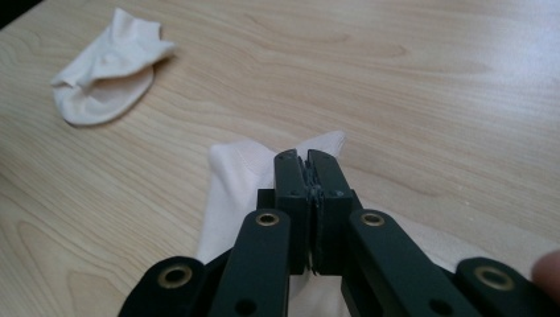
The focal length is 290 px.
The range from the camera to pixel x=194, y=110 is 0.199m.
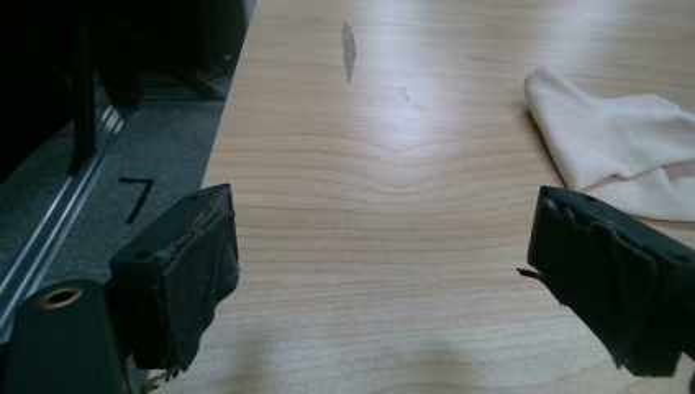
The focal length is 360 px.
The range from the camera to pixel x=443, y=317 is 0.124m.
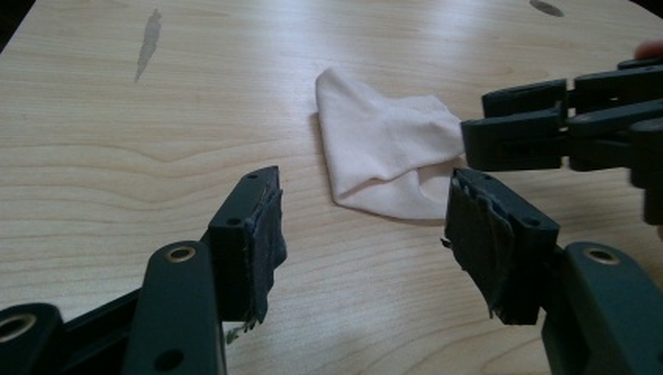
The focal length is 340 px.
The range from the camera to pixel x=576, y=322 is 0.063m.
